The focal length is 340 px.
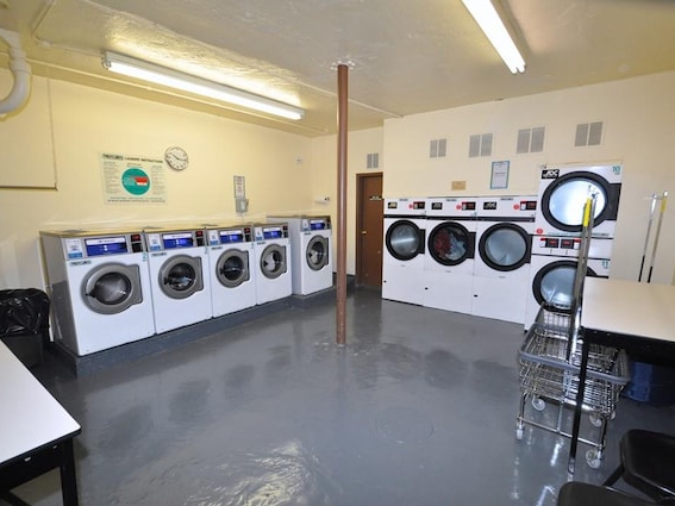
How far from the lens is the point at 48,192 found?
3.62 meters

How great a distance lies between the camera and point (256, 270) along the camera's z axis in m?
4.50

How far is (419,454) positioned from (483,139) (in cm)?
394

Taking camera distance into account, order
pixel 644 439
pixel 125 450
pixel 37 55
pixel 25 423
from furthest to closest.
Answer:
pixel 37 55
pixel 125 450
pixel 644 439
pixel 25 423

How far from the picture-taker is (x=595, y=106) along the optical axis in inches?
147

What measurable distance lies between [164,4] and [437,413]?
347 centimetres

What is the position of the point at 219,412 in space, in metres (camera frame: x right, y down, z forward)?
(-0.87, 1.18, 2.51)

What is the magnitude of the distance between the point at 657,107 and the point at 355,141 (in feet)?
12.9

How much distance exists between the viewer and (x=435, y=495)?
1.79m

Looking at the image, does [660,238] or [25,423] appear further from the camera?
[660,238]

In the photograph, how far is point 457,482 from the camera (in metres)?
1.88

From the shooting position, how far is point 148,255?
3.45 meters

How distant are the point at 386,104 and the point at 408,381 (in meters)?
3.47

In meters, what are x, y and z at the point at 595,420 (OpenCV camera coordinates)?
(1.81, 1.17, 2.36)

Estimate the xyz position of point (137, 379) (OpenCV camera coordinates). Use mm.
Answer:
(-1776, 1120, 3010)

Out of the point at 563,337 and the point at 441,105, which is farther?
the point at 441,105

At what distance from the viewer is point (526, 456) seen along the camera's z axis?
6.79 ft

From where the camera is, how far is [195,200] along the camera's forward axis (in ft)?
16.1

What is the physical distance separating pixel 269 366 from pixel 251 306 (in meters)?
1.39

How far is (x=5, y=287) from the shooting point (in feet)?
11.2

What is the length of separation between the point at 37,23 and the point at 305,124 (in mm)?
3539

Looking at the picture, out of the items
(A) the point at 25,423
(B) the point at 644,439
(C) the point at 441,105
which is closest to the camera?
(A) the point at 25,423

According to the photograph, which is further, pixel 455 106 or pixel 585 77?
pixel 455 106
